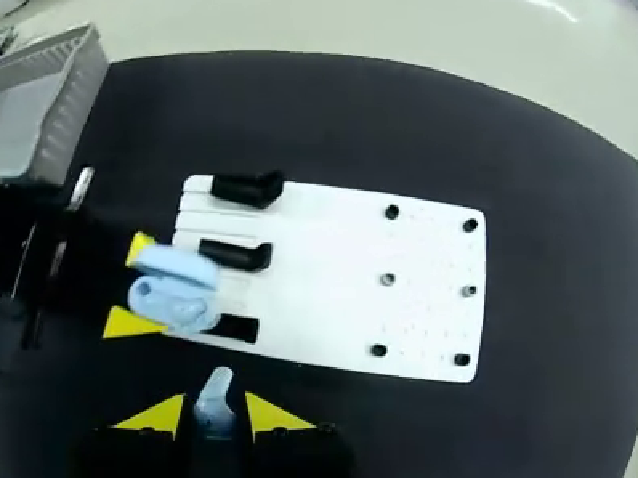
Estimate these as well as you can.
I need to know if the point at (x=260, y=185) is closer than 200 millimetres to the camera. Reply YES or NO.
NO.
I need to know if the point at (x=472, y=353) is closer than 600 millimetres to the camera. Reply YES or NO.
YES.
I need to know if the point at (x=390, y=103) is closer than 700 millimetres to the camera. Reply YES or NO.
YES.
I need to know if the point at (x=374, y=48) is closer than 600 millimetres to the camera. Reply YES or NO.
NO.
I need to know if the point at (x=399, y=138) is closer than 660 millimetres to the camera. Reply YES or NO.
YES.
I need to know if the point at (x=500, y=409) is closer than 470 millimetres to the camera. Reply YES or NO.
YES.
